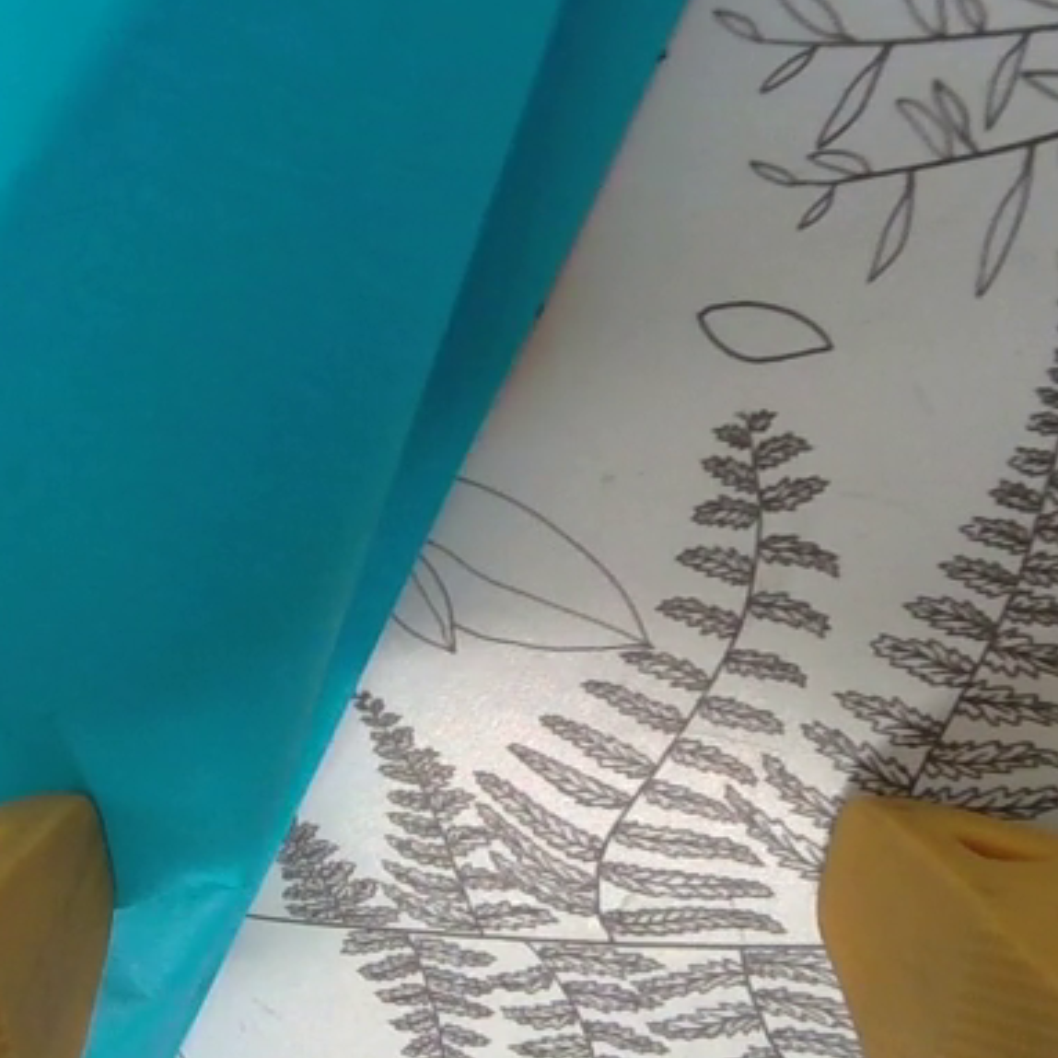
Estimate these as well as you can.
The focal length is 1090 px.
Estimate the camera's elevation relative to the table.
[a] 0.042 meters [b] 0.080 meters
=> b
